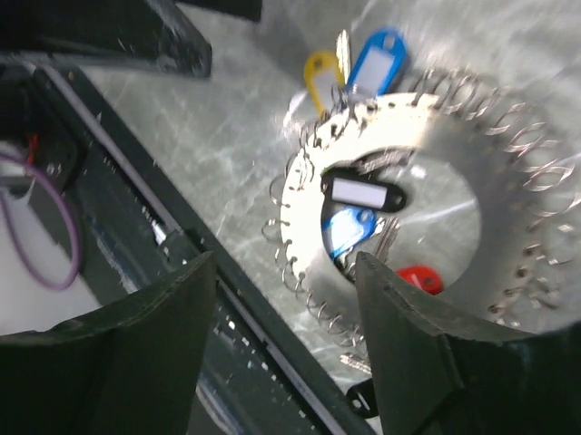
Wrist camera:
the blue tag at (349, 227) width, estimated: 1 inch
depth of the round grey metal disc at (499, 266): 7 inches
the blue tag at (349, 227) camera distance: 8 inches
